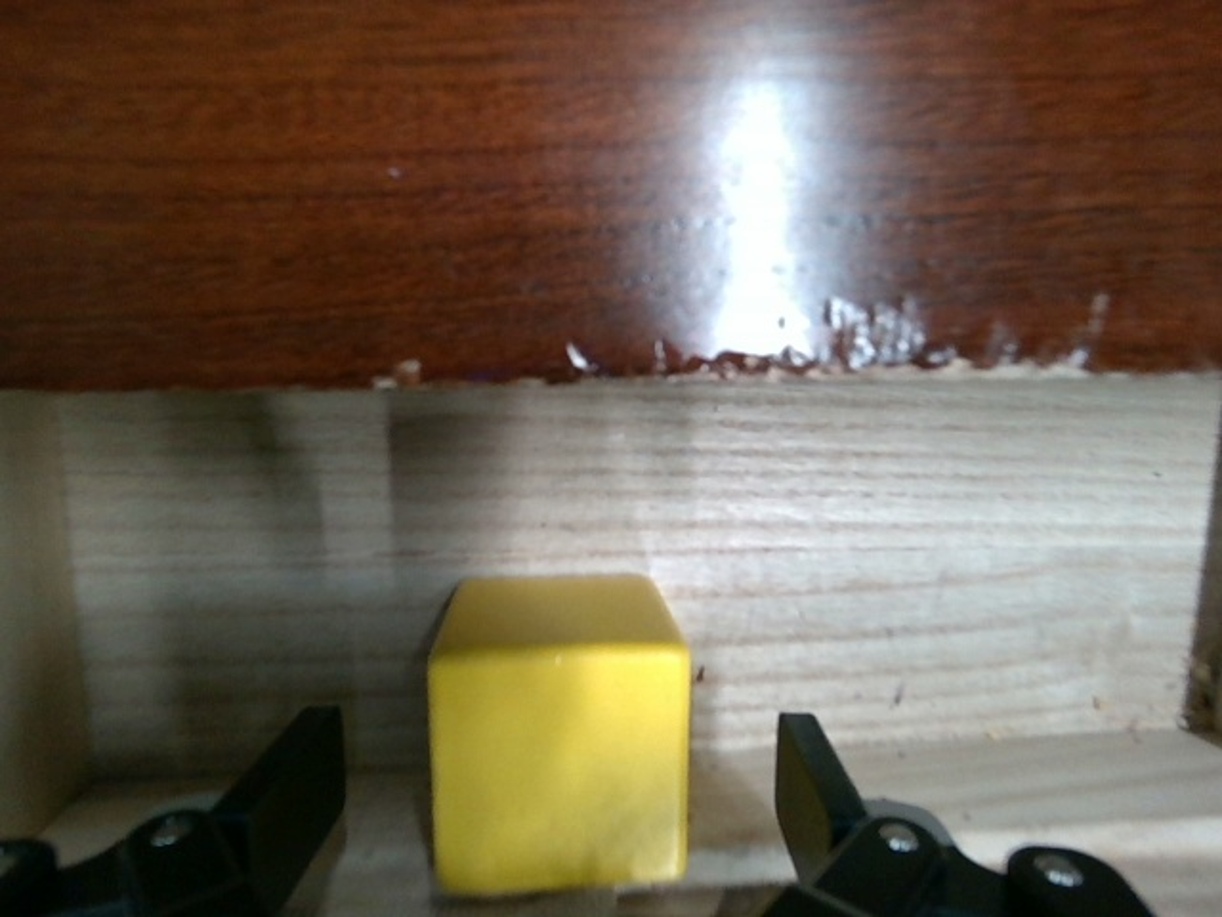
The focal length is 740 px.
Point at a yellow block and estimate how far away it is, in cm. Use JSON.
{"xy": [558, 677], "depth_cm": 13.8}
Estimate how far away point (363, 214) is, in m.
0.088
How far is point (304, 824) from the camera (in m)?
0.131
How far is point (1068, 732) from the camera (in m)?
0.205
